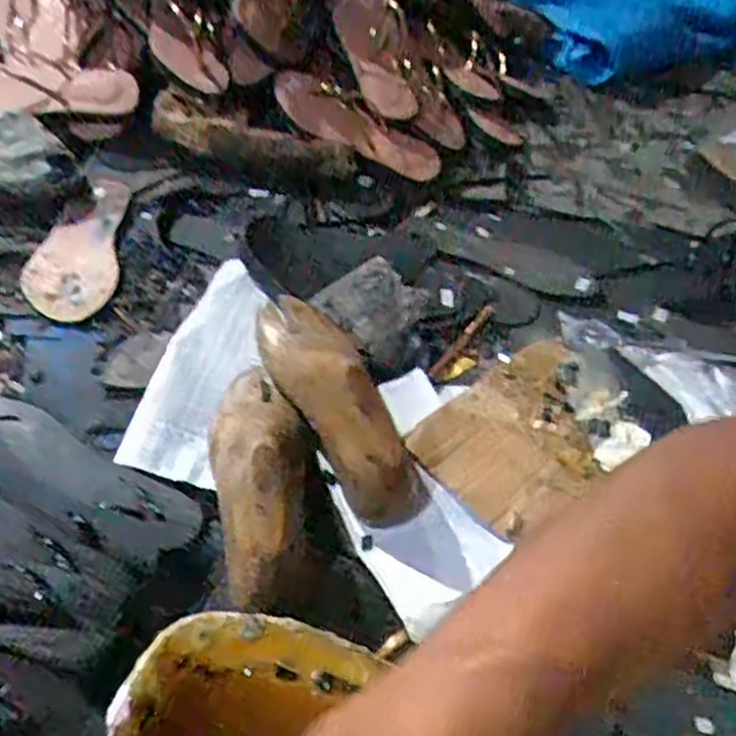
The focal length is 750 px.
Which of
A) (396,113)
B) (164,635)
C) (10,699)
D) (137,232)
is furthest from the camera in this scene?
(396,113)

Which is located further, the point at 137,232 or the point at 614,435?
the point at 137,232

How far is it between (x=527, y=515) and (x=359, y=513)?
0.131 metres

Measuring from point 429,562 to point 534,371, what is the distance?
0.212 metres

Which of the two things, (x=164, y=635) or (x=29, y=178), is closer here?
(x=164, y=635)

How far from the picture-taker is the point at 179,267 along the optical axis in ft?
2.597

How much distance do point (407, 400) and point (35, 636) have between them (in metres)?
0.356

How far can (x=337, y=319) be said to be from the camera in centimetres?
68.6

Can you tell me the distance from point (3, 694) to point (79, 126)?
677 millimetres

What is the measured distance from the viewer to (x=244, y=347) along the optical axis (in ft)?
2.249

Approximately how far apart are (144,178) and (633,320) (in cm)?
57.8

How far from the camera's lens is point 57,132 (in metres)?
0.851

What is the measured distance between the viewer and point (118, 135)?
876mm

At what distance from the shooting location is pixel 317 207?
2.922 feet

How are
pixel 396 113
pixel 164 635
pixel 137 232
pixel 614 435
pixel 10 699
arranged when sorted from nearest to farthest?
pixel 10 699 < pixel 164 635 < pixel 614 435 < pixel 137 232 < pixel 396 113

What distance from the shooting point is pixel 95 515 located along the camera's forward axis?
1.753 ft

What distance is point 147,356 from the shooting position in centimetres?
69.2

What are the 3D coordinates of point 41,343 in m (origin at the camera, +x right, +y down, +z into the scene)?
(-0.303, -0.023, 0.694)

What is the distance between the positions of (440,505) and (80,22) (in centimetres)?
75.4

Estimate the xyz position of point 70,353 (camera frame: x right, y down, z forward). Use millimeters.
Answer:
(-274, -13, 689)

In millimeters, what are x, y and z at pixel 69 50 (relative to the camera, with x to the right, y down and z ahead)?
(-369, -393, 920)

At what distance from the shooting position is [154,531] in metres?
0.542

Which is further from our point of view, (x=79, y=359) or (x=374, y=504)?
(x=79, y=359)
